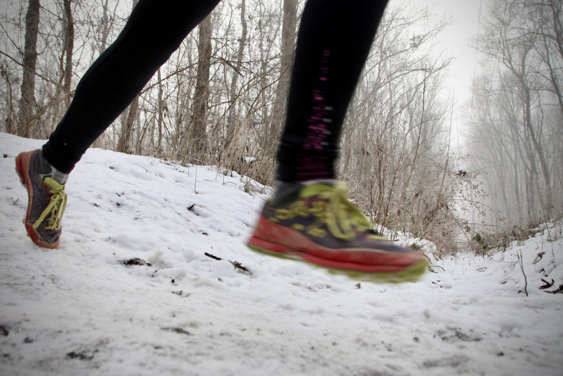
Based on this photo, what's the distance between the red shoe sole seen at <324, 255> and the running shoe seen at <332, 237>?
(A) 9 cm (B) 2 cm (C) 5 cm (D) 3 cm
Answer: (D) 3 cm
Quick question, how long is the running shoe seen at <332, 237>?
(A) 27 cm (B) 53 cm
Answer: (A) 27 cm
The red shoe sole seen at <324, 255> — how long is it?
(A) 109 cm (B) 223 cm (C) 54 cm (D) 26 cm
Answer: (D) 26 cm
